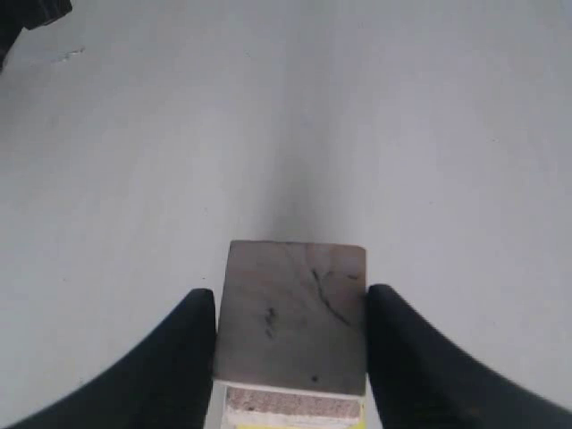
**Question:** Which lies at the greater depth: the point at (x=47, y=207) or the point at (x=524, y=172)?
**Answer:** That would be the point at (x=524, y=172).

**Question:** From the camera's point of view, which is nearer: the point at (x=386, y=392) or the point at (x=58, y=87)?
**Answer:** The point at (x=386, y=392) is closer to the camera.

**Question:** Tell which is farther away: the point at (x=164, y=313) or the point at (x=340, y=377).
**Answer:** The point at (x=164, y=313) is farther.

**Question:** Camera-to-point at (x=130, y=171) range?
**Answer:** Roughly 0.435 meters.

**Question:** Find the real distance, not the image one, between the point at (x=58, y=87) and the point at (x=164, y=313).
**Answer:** My estimate is 0.286 meters.

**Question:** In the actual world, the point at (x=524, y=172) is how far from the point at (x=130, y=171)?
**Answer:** About 0.410 meters, straight-line.

